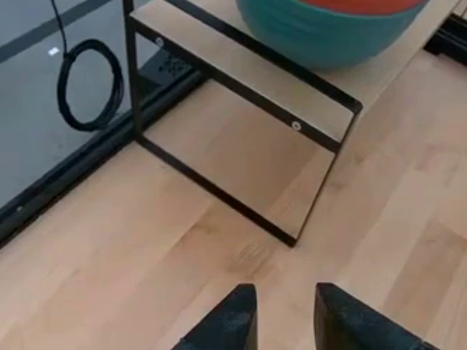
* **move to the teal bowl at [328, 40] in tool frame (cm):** right 4.1, up 7.1, forward 23.2
